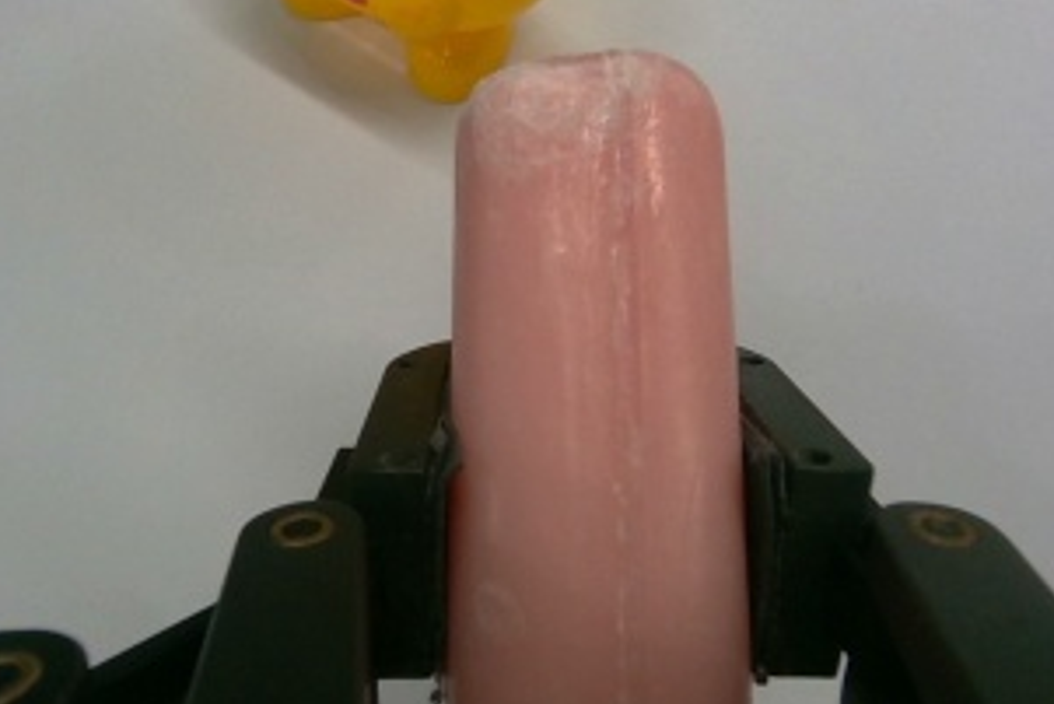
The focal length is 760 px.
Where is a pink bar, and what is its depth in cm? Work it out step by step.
Pixel: (597, 670)
Edge pixels: (456, 416), (737, 416)
Apparent size = 737 − 456 = 281 px
True size ≈ 2.9 cm
Depth = focal length × true size ÷ apparent size = 760 × 2.9 ÷ 281 = 7.8 cm
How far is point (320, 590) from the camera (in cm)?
6.2
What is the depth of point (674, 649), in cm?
7.2
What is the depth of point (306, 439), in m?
0.20
